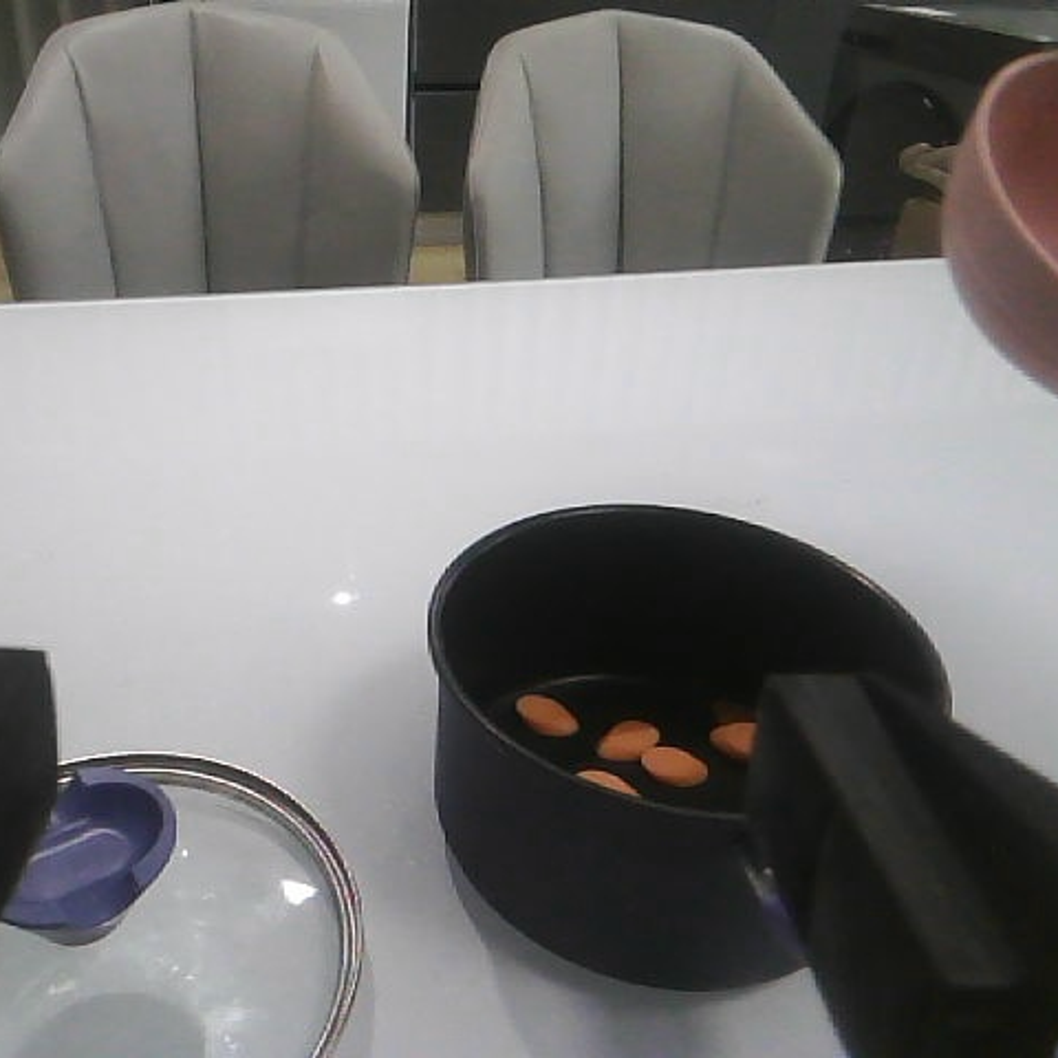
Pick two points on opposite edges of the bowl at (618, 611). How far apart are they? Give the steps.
Physical size ≈ 17.5 cm
Edge pixels: (526, 933), (761, 527)
Apparent size = √((761 − 526)² + (933 − 527)²) = 469 px
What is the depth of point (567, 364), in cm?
78.7
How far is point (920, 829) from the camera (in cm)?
8.3
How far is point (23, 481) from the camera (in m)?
0.622
